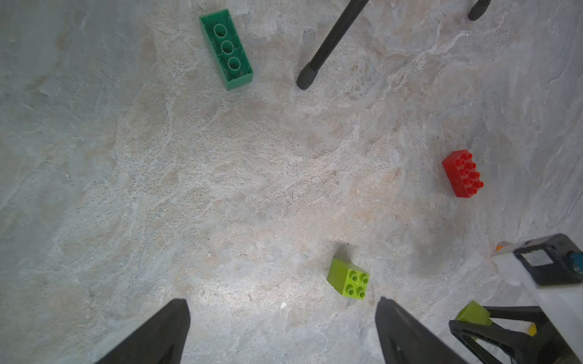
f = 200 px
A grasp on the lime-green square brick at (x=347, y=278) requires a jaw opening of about 4.7 centimetres.
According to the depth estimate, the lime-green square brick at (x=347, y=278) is 24.0 centimetres from the camera.
